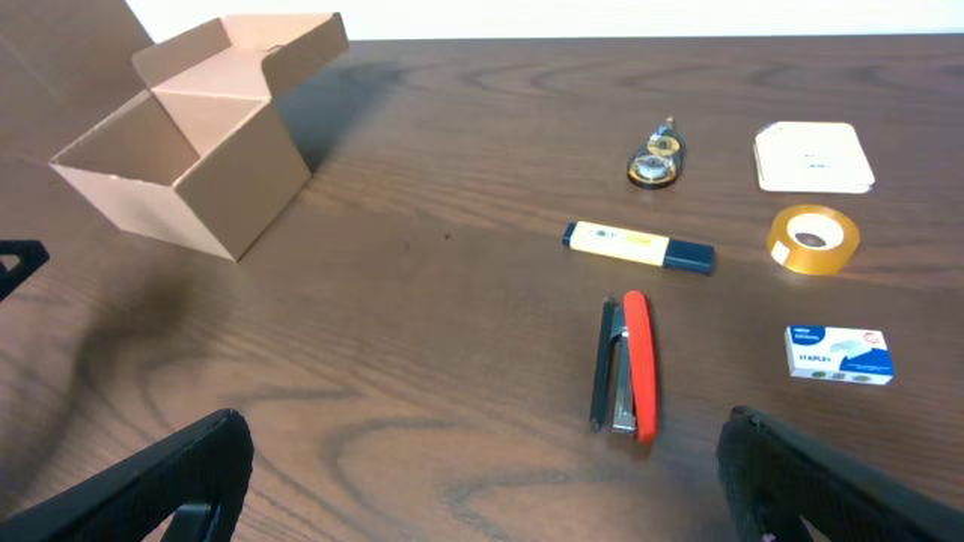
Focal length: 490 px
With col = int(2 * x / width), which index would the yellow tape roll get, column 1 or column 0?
Column 1.
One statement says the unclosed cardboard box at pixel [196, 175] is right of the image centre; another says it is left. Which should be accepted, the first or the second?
The second.
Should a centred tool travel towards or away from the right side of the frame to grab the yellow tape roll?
Towards.
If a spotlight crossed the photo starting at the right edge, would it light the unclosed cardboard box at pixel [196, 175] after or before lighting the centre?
After.
